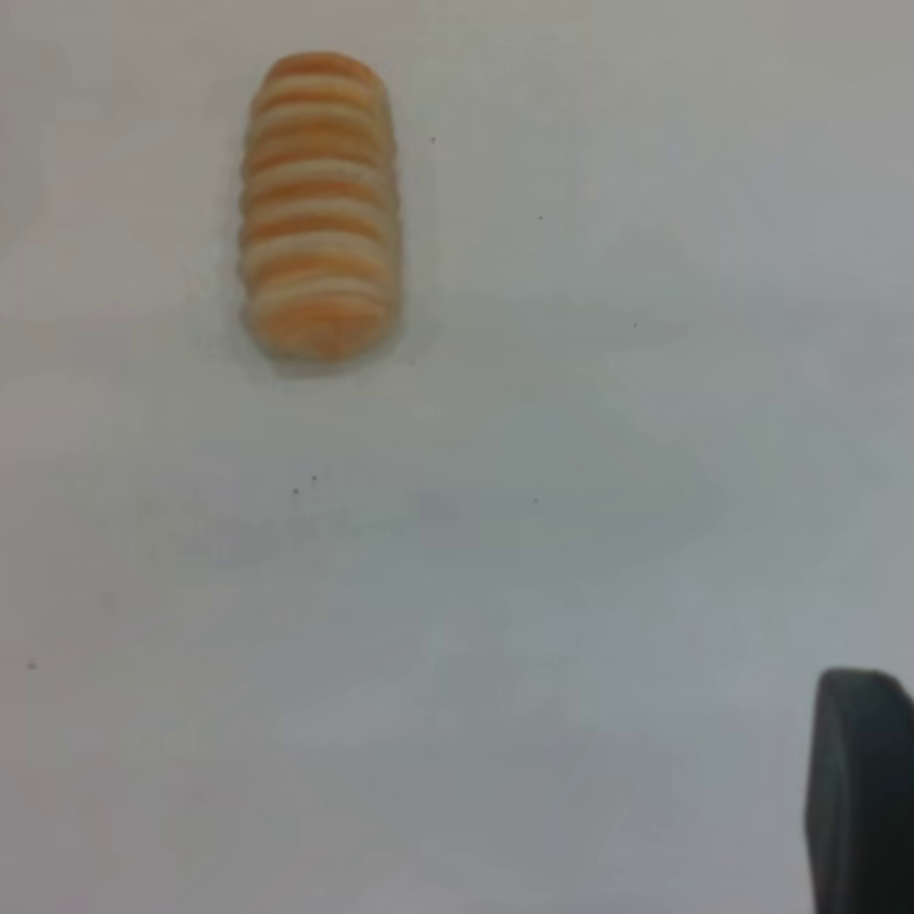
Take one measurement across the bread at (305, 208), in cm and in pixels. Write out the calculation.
Physical span ≈ 6.4 cm
Edge pixels: (240, 208), (398, 208)
Apparent span = 398 - 240 = 158 px
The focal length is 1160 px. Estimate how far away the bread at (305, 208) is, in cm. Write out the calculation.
Depth = focal length × physical span / apparent span = 1160 × 6.4 / 158 = 47.0 cm
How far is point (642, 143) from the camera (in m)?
0.54
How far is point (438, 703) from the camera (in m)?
0.43
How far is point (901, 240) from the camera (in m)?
0.53
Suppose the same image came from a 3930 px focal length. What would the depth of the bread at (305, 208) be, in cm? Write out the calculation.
Depth = focal length × physical span / apparent span = 3930 × 6.4 / 158 = 159.2 cm
